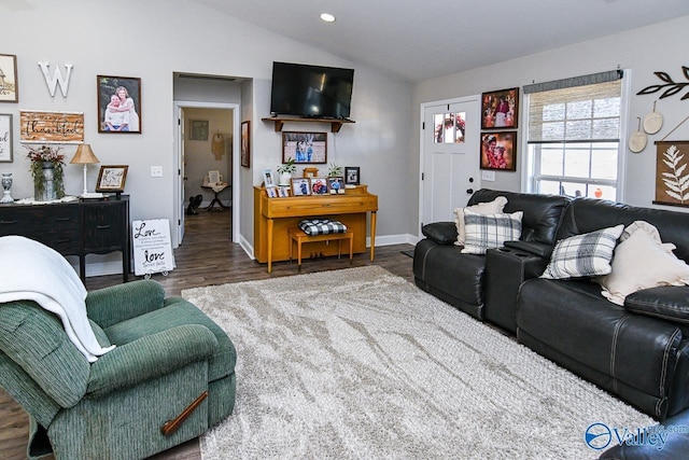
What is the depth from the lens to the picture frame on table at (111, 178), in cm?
496.1
